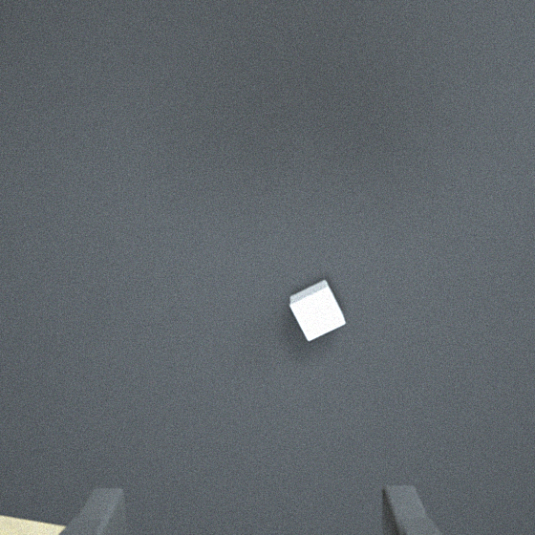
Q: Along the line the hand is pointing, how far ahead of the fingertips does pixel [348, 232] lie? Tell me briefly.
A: 13.0 in more.
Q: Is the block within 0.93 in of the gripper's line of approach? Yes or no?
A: No.
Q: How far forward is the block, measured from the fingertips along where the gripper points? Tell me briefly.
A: Looks like 11.7 in.
